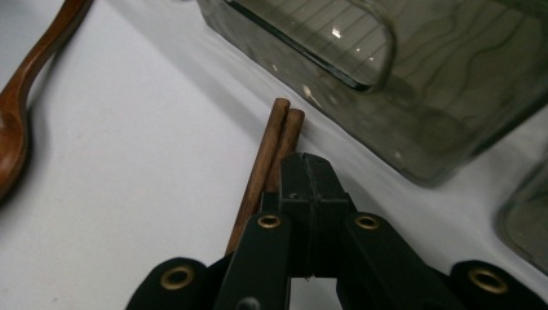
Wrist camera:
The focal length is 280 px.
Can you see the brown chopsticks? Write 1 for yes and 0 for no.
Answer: 1
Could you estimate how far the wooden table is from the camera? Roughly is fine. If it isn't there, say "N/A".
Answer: N/A
